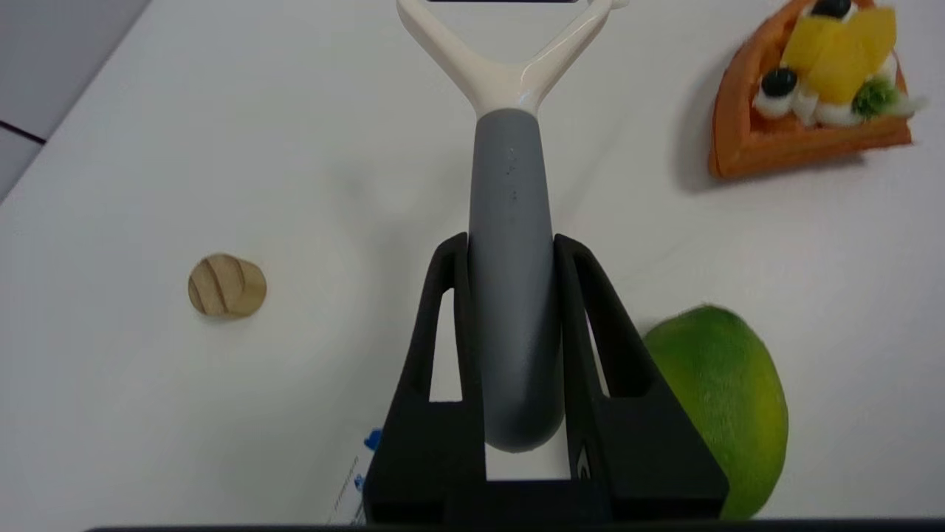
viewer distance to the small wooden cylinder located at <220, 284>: 0.241 m
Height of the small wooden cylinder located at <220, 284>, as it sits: 0.022 m
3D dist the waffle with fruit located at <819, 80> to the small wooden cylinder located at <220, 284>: 0.288 m
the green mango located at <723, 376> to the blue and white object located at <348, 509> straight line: 0.172 m
